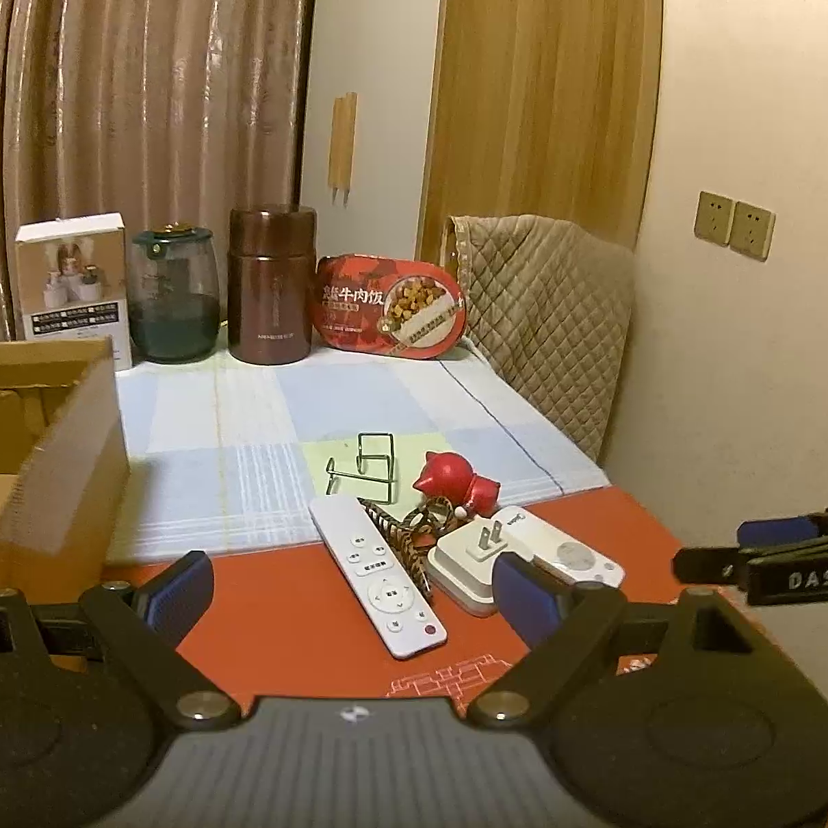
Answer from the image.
**Estimate how far from the lens the white plug adapter is. In metres, please. Format: JSON**
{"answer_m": 0.332}

**Pick the farther one: the red meal tub or the open cardboard box. Format: JSON**
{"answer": "red meal tub"}

**What's the brown canister's width (metres)? Format: JSON**
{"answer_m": 0.105}

**Out of the red figurine and the brown canister, which one is the farther away? Format: JSON**
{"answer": "brown canister"}

**Which of these is closer to the viewer: the white carton or the red board? Format: JSON**
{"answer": "red board"}

